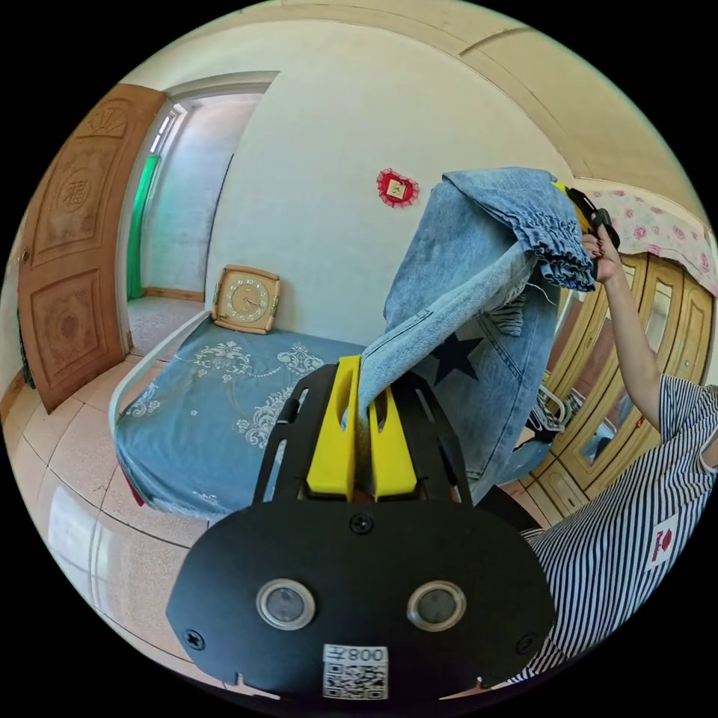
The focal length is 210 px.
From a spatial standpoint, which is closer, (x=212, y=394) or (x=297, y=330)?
(x=212, y=394)

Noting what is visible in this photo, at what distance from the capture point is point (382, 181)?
1145 mm

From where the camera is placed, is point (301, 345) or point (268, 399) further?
point (301, 345)

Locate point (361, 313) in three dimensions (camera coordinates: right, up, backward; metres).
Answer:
(0.005, 0.406, -1.612)

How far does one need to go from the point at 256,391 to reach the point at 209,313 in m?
0.76

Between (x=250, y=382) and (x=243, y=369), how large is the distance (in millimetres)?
118

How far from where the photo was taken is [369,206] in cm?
122.4

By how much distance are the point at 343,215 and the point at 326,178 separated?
0.29 meters

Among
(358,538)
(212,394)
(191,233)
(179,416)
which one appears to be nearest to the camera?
(358,538)

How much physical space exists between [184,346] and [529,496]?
312.4 cm

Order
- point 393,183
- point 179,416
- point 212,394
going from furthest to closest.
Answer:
point 393,183
point 212,394
point 179,416

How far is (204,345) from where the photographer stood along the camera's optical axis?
1005mm

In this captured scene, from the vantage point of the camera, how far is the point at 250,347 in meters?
1.17

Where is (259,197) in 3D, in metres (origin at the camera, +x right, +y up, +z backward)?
(-0.660, 1.082, -1.007)

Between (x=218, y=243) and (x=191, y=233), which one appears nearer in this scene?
(x=218, y=243)

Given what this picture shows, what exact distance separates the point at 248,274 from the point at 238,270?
0.08 metres

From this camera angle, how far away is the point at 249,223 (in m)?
1.08

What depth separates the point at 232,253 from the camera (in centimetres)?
114.6

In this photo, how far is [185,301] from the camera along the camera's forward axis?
8.824 feet

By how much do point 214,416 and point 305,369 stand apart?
1.944ft

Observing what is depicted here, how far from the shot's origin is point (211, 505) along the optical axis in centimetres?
49.7

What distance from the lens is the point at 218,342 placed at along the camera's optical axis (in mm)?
1083

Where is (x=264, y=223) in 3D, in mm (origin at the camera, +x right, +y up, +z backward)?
(-635, 930, -1110)
